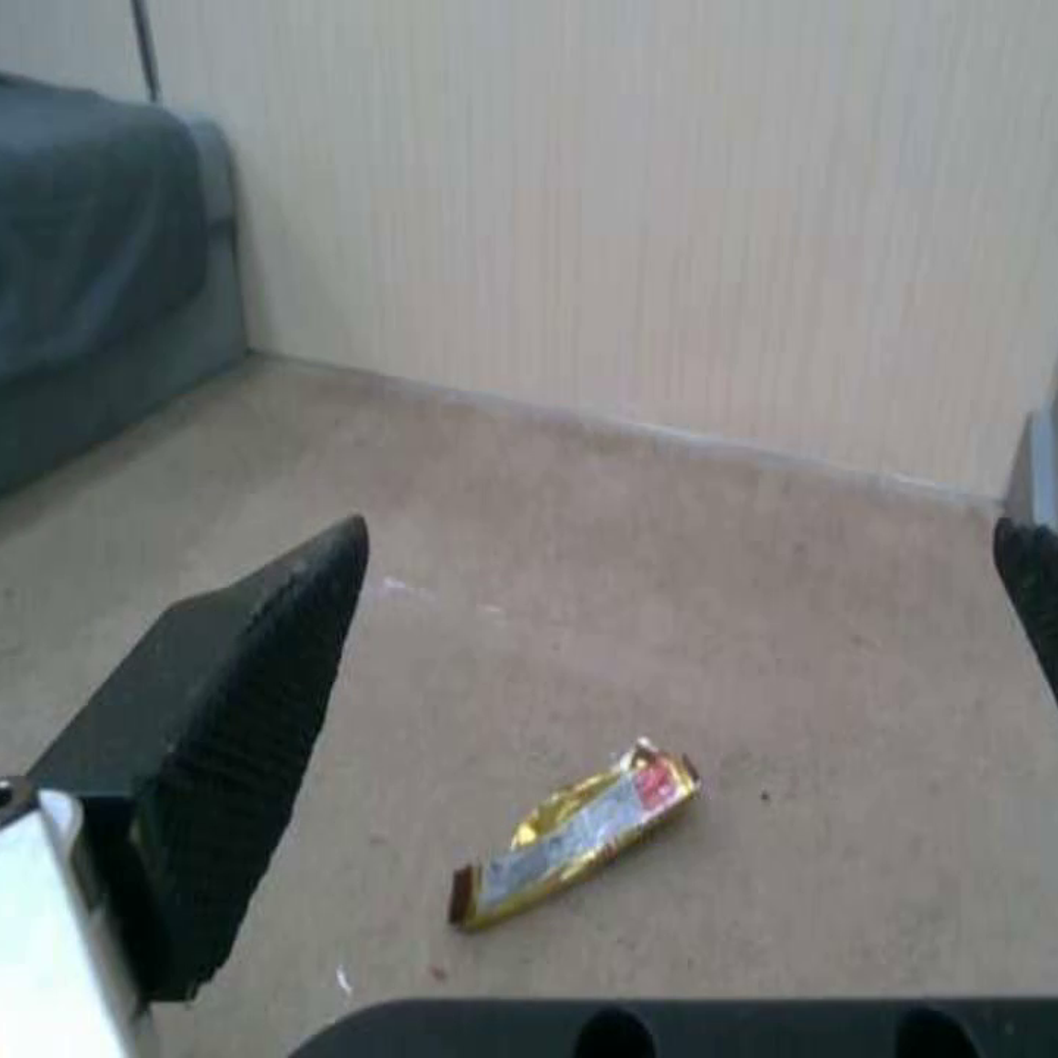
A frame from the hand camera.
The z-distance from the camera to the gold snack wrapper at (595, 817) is 51.7 centimeters.
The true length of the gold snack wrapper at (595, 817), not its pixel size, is 19.3 centimeters.
